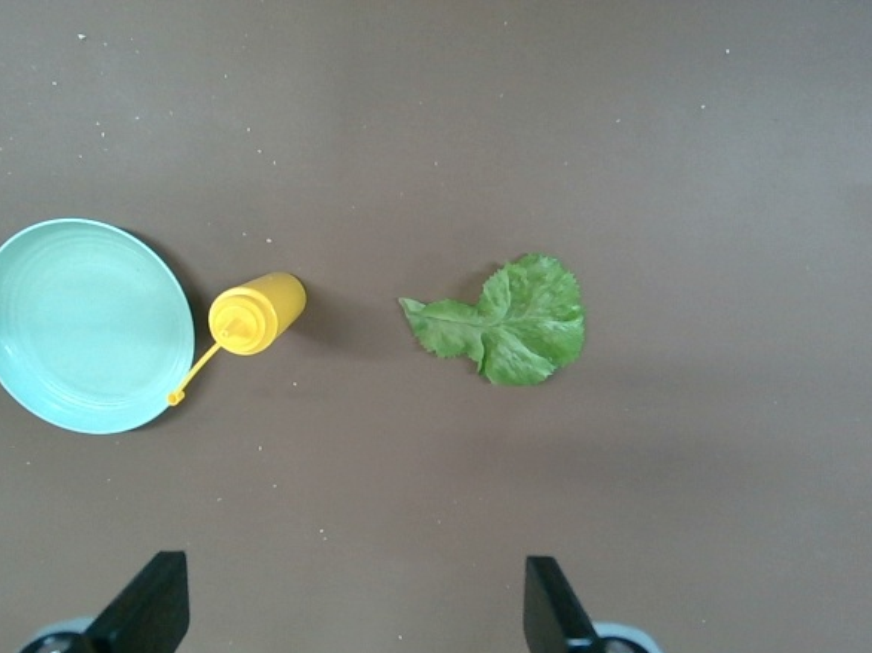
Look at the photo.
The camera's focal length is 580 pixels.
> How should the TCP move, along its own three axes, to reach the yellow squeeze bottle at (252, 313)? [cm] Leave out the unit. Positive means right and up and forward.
(-8.6, 6.4, 23.2)
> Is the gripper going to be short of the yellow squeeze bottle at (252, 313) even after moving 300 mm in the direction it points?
no
